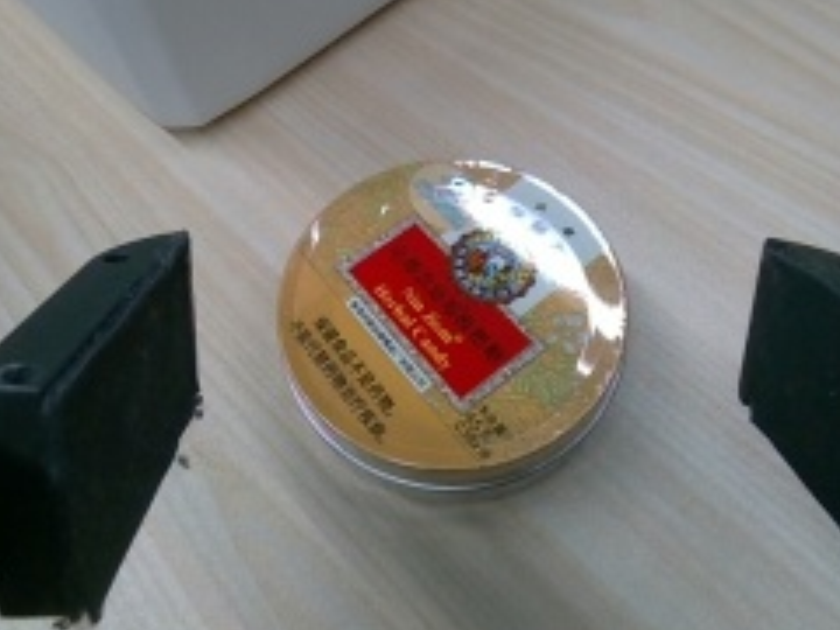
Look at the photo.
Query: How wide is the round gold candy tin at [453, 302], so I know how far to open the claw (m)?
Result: 0.068m, roughly.
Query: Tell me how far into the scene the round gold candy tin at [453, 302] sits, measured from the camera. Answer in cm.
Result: It's roughly 15.3cm from the lens.
